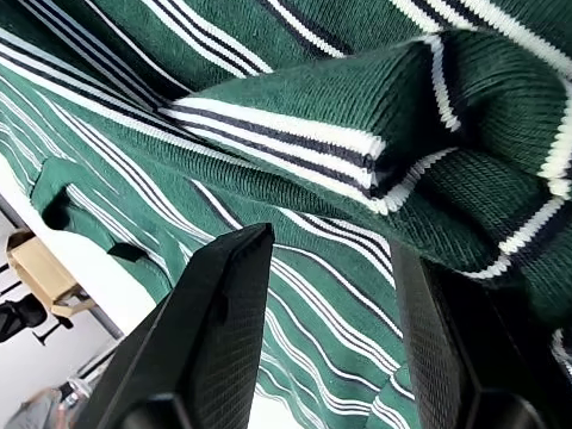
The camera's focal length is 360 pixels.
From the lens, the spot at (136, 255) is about 28 cm away.
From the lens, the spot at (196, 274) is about 7 cm away.
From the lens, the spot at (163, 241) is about 24 cm away.
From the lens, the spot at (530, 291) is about 6 cm away.
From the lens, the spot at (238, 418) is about 7 cm away.
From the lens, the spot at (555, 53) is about 6 cm away.
